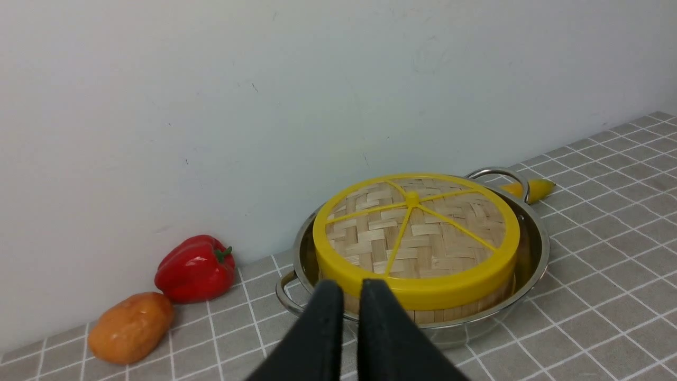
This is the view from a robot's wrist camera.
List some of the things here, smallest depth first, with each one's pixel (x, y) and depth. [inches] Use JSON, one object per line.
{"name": "yellow woven bamboo lid", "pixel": [438, 241], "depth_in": 18.5}
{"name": "metal bowl", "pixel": [531, 263], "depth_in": 19.1}
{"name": "brown potato", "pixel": [127, 332], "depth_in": 19.7}
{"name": "red bell pepper", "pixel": [200, 269], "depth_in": 22.3}
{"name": "yellow banana", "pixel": [540, 188], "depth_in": 26.5}

